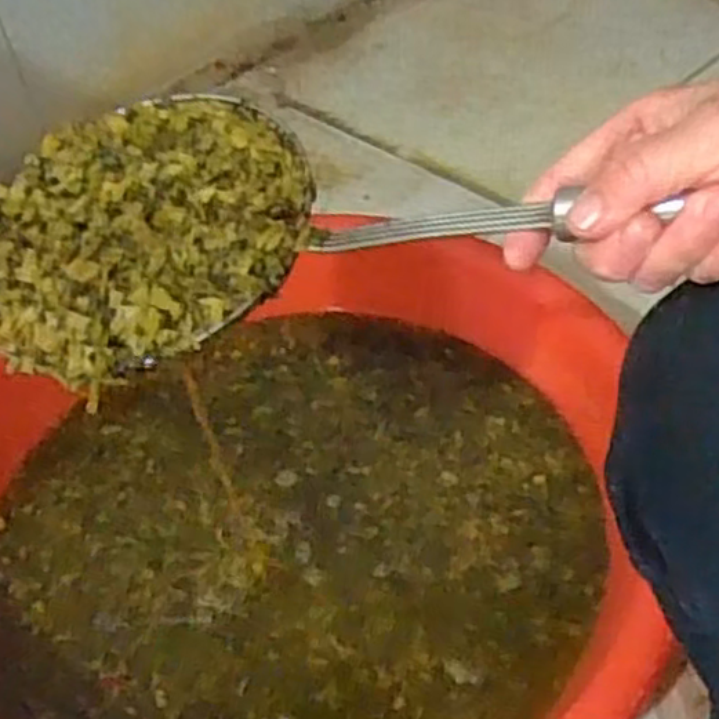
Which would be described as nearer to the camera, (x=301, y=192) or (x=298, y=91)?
(x=301, y=192)

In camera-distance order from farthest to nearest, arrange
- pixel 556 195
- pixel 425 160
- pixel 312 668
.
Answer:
1. pixel 425 160
2. pixel 312 668
3. pixel 556 195

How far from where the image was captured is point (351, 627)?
25.56 inches

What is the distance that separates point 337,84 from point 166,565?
0.831 metres

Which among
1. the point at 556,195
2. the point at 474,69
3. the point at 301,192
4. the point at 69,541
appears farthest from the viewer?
the point at 474,69

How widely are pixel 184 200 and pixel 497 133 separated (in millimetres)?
864

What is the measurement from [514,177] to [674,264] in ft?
2.987

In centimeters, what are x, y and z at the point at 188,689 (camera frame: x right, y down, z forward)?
(-11.4, 22.0, 63.3)

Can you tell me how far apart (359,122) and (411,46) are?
163 mm

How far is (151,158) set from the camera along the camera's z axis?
49.1 cm

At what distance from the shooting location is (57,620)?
68.9 centimetres

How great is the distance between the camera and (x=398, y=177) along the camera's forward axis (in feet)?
3.883

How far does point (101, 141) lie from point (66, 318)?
0.120 m

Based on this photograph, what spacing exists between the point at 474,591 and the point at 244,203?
0.332 metres

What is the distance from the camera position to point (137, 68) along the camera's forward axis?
1296 millimetres

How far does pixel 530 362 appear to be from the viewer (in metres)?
0.783

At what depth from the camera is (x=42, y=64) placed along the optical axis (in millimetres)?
1216

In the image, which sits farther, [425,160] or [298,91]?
[298,91]

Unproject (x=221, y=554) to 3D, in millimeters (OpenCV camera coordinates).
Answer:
(-102, 144, 704)

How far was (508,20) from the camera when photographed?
4.529ft

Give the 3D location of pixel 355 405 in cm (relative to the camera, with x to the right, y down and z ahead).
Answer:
(-0.3, 3.8, 79.7)

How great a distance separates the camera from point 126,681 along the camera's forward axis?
0.645 meters

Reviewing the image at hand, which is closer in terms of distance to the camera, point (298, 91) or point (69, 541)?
point (69, 541)
